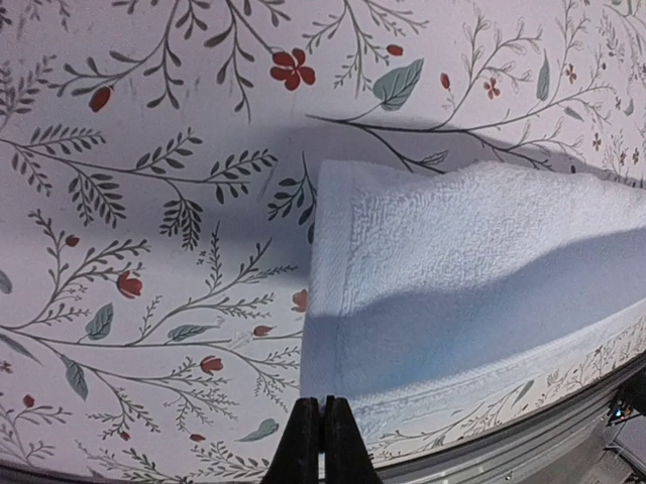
[INFO] depth of the surface at [242, 281] (cm): 15.1
[INFO] measured depth of the surface at [58, 395] (cm): 13.7
[INFO] the surface at [477, 132] distance to camera (cm): 16.5
[INFO] depth at the surface at [577, 203] (cm): 19.5
[INFO] range to the surface at [52, 158] (cm): 11.0
